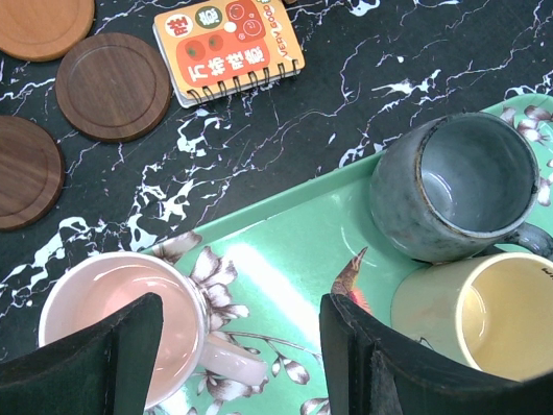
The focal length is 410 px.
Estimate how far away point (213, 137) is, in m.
0.330
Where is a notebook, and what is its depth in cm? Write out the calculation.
Location: (230, 41)
Endpoints: (165, 63), (291, 25)
Size in the image = √((291 - 165)² + (63 - 25)²) = 132 px
Real size ≈ 10.7 cm
Distance = focal length · real size / size in the image = 410 · 10.7 / 132 = 33.2 cm
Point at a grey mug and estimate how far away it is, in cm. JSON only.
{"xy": [461, 182], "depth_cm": 31.3}
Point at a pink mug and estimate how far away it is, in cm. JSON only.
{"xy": [105, 303], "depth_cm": 27.2}
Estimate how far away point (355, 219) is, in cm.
32.8
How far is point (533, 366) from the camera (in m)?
0.256
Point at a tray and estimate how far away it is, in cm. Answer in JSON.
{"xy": [272, 250], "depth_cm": 32.0}
